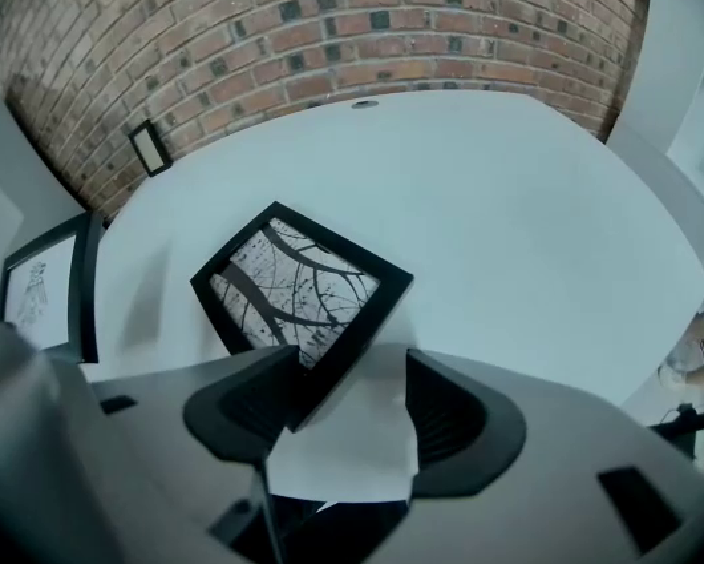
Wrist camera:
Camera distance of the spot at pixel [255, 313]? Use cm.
The depth is 14.5 centimeters.

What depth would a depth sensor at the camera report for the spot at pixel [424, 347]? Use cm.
It's about 12.3 centimeters away.

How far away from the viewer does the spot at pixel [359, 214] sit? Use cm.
Maybe 18.0 centimeters.

